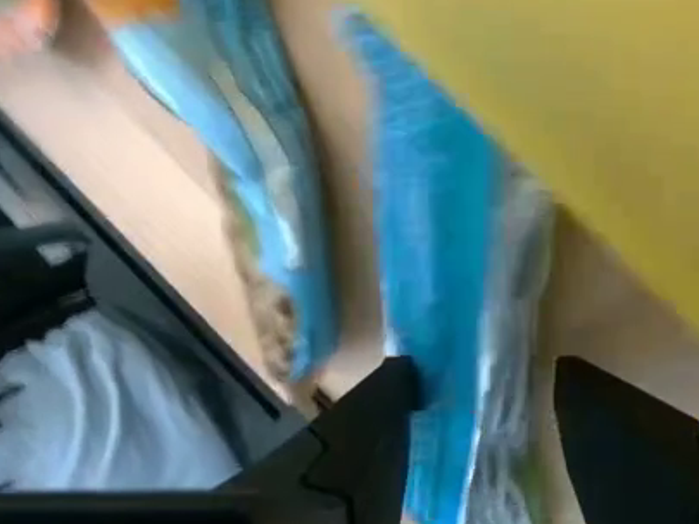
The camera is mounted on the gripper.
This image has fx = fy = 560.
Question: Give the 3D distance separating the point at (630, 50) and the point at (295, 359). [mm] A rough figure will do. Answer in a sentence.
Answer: The distance separating the point at (630, 50) and the point at (295, 359) is roughly 96 millimetres.

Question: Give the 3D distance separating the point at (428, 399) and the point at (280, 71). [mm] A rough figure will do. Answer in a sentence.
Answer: The distance separating the point at (428, 399) and the point at (280, 71) is roughly 75 millimetres.

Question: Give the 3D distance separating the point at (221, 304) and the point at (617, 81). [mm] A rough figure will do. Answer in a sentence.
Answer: The distance separating the point at (221, 304) and the point at (617, 81) is roughly 135 millimetres.

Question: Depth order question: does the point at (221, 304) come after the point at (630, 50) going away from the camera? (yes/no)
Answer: yes

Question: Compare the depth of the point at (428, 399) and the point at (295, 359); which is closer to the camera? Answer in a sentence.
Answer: In this photo, of the point at (428, 399) and the point at (295, 359), the one closer to the camera is the point at (428, 399).

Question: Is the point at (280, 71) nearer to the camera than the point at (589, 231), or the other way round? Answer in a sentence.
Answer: Between the point at (589, 231) and the point at (280, 71), the lens is nearest to the point at (589, 231).

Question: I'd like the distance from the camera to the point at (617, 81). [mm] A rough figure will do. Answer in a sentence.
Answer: Along the camera's viewing axis, the point at (617, 81) is 81 millimetres out.

